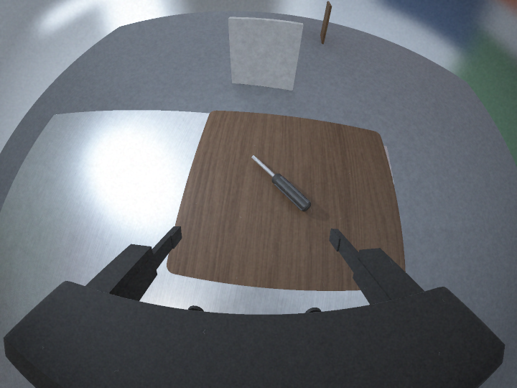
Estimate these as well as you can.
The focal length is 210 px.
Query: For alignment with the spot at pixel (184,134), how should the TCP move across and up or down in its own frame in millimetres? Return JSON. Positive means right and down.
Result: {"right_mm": -151, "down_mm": -87}
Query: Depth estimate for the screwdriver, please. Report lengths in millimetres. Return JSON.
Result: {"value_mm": 335}
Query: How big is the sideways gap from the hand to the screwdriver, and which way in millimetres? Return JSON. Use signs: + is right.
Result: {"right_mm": 49}
